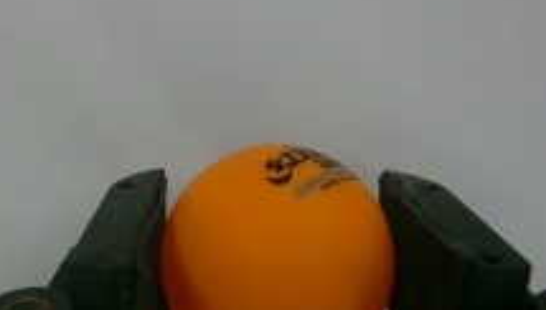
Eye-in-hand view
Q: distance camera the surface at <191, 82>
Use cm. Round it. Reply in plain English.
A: The camera's distance to the surface at <191, 82> comes out to 13 cm.
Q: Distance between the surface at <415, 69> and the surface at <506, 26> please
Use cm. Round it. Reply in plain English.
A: The surface at <506, 26> lies at a distance from the surface at <415, 69> of about 3 cm.
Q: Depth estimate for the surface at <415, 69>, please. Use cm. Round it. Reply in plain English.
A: In this image, the depth of the surface at <415, 69> is roughly 14 cm.
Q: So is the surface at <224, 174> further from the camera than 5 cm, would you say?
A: Yes
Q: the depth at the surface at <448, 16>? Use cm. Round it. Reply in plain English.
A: The depth at the surface at <448, 16> is 15 cm.
